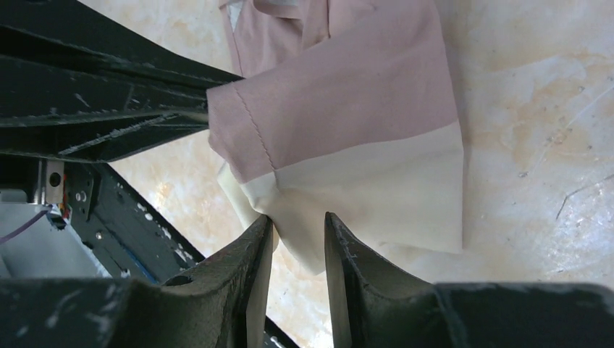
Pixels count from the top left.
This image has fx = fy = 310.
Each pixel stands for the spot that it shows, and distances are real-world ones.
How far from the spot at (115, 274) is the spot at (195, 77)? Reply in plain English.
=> Straight-line distance, the spot at (195, 77) to the spot at (115, 274): 14.0 inches.
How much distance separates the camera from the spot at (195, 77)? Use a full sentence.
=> The camera sees the spot at (195, 77) at a depth of 4.2 inches.
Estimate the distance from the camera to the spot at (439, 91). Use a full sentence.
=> Relative to the camera, the spot at (439, 91) sits at a depth of 5.4 inches.
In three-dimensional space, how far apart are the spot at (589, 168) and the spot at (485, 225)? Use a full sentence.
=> The real-world distance between the spot at (589, 168) and the spot at (485, 225) is approximately 2.0 inches.
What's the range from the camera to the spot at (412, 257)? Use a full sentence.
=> Measured from the camera, the spot at (412, 257) is 7.4 inches away.
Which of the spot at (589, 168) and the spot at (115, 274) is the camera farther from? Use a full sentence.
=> As for the spot at (589, 168) and the spot at (115, 274), the farther away is the spot at (115, 274).
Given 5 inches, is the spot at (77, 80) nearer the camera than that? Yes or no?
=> Yes.
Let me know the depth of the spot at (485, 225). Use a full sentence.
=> In camera coordinates, the spot at (485, 225) has a depth of 6.5 inches.
